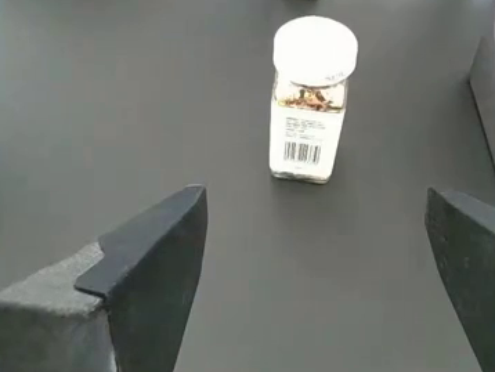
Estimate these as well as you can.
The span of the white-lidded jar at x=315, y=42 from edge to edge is 41 millimetres.
